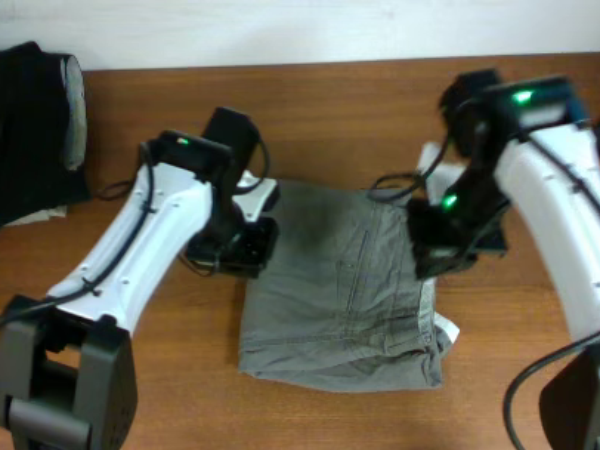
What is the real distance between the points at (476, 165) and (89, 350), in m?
0.359
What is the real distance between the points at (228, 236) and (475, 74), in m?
0.298
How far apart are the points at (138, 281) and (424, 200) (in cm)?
33.6
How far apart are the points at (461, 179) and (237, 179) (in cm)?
21.9
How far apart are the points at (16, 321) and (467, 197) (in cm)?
41.6
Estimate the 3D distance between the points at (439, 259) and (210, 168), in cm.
25.8
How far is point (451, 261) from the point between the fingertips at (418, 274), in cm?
8.7
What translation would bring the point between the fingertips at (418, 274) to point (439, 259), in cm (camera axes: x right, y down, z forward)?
0.3, -1.6, -8.8
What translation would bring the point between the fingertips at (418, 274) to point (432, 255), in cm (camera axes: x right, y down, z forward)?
-0.6, -2.1, -9.7
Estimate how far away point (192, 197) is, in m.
0.582
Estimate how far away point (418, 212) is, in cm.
70.2
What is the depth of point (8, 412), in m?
0.507
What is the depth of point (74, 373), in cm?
52.7
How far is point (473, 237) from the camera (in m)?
0.678
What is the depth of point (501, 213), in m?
0.655
